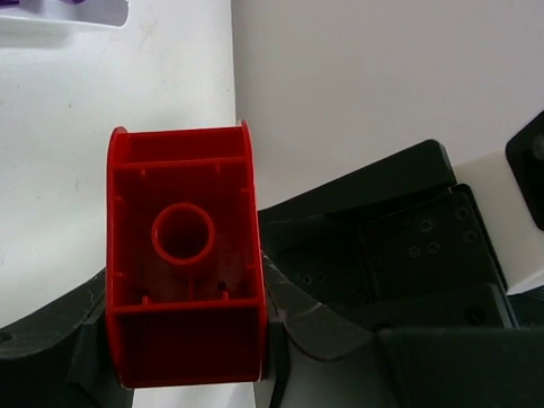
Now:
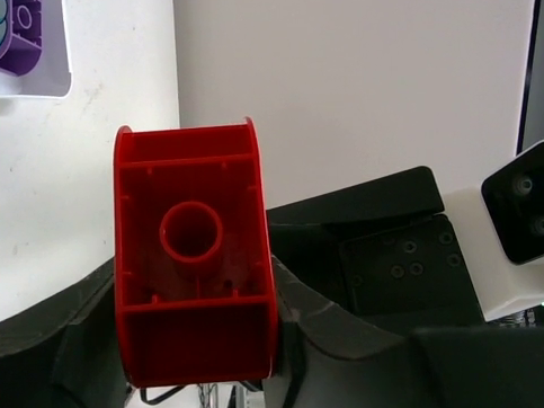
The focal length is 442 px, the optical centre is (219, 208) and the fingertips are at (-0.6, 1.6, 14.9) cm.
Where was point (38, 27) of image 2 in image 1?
out of view
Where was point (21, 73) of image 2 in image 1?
[79, 1]
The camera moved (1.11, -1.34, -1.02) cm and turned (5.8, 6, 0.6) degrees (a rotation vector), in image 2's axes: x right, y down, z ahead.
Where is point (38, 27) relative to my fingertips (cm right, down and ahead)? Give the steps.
Same point in image 1: out of view, so can't triangulate
Depth ≈ 27.9 cm
Right of the camera = (x − centre x) × depth / focal length = (38 − 219) × 27.9 / 442 = -11.4 cm
Down from the camera = (y − centre y) × depth / focal length = (27 − 208) × 27.9 / 442 = -11.4 cm
Offset = (right, down, depth) − fingertips = (-11.4, -11.4, 27.9) − (-0.6, 1.6, 14.9) = (-10.8, -13.0, 13.0) cm
Between the fingers? no
